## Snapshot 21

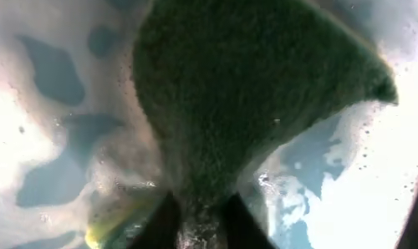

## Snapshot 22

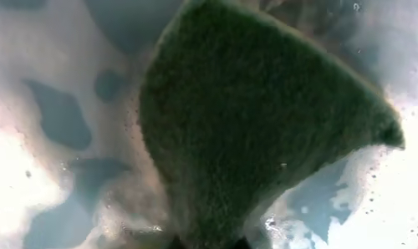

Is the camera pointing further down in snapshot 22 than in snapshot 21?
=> no
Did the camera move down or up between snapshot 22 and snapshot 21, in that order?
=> down
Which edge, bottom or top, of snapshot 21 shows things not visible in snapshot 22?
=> bottom
